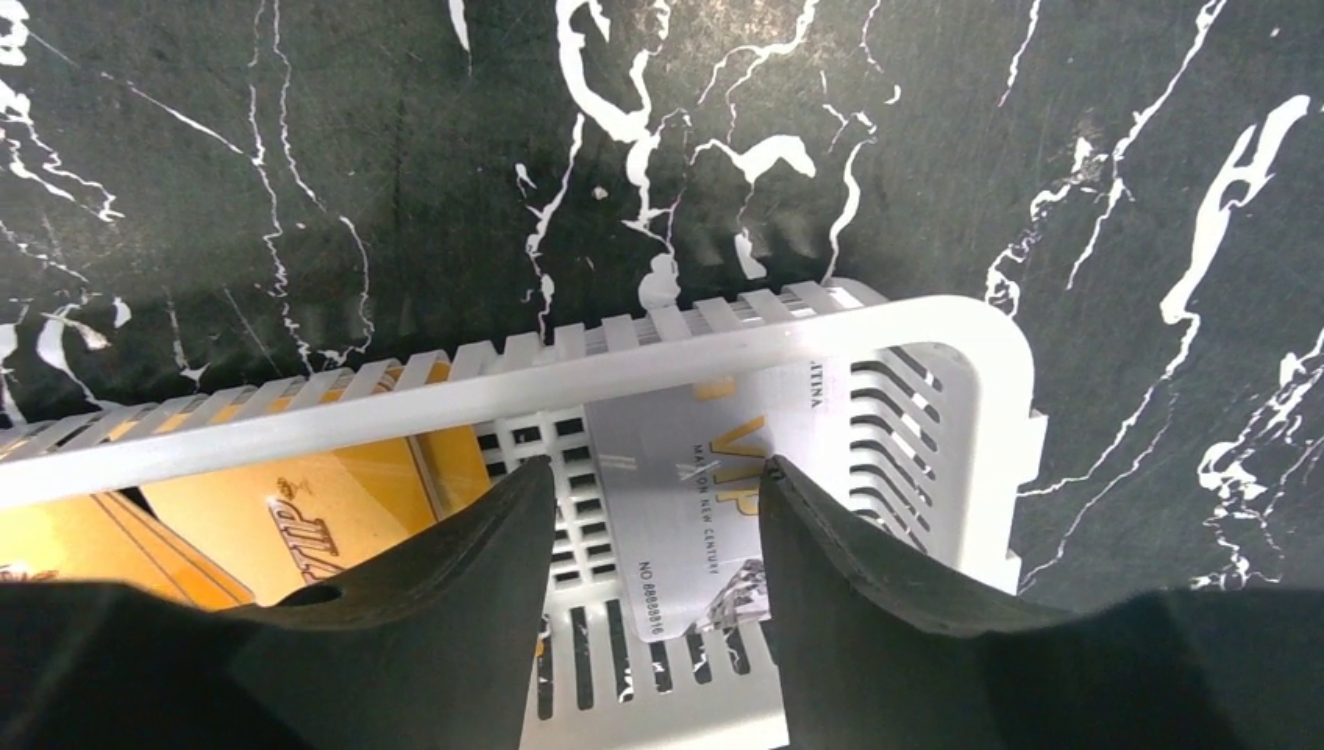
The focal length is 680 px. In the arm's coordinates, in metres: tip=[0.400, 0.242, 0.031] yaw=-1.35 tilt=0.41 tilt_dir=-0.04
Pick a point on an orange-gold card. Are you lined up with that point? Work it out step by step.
Orange-gold card: at (85, 538)
Where the gripper would land: (654, 468)
Gap right in the image ≈ -0.117 m
Gap up in the image ≈ -0.005 m
Image right, in the arm's axes = (cos(yaw), sin(yaw)) = (cos(-1.35), sin(-1.35)) = (0.219, -0.976)
Image up, in the arm's axes = (-sin(yaw), cos(yaw)) = (0.976, 0.219)
Move = gap right * image right + gap up * image up = -0.117 * (0.219, -0.976) + (-0.005) * (0.976, 0.219) = (-0.031, 0.113) m
Goal = tip + move = (0.400, 0.242) + (-0.031, 0.113) = (0.369, 0.355) m
Length of the move = sqrt((-0.031)^2 + 0.113^2) = 0.117 m
Lined up (within 0.02 m)? 0.117 >= 0.02, so no
